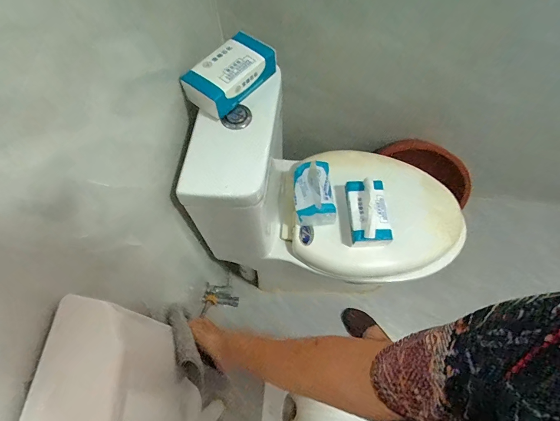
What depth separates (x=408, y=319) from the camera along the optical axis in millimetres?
1162

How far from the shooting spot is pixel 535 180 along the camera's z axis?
117.2 cm

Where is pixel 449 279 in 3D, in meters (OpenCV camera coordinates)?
(0.632, 0.258, 1.260)

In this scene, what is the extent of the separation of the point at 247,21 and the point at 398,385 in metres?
0.850

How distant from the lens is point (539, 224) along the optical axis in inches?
50.38

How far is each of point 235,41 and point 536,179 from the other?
3.716 feet

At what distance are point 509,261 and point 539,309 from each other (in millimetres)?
1217

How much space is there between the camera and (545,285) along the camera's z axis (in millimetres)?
1172

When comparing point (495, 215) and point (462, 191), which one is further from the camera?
point (495, 215)

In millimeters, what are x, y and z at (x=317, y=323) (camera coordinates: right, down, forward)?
(136, 402, 1210)

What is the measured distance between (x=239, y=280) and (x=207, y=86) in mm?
770

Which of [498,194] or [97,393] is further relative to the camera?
[498,194]

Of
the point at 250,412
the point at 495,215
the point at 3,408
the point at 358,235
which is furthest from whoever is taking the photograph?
the point at 495,215

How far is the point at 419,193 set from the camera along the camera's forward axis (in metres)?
0.923

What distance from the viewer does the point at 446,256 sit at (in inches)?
33.24

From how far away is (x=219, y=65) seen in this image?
0.584 m

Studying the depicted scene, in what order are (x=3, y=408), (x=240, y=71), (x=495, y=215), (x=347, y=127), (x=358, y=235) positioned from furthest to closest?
(x=495, y=215) > (x=347, y=127) > (x=358, y=235) > (x=240, y=71) > (x=3, y=408)

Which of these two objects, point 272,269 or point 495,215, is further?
point 495,215

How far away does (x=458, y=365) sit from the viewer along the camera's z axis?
0.750 feet

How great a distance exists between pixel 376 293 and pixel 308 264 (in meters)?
0.499

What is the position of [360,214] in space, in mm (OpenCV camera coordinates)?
(189, 9, 792)

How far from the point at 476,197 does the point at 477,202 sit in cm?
2.7

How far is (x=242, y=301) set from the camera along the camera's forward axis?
1209 mm
